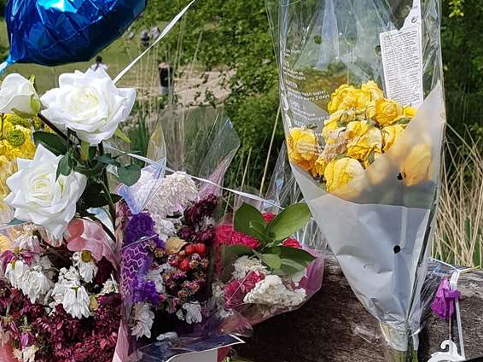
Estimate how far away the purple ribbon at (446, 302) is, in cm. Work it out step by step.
Endpoints: (450, 282), (434, 316)
Physical size ≈ 5.1 cm
Size in the image = √((450 − 434)² + (316 − 282)²) = 38 px
Focal length ≈ 800 px
Distance from the camera = focal length × physical size / size in the image = 800 × 5.1 / 38 = 107.4 cm
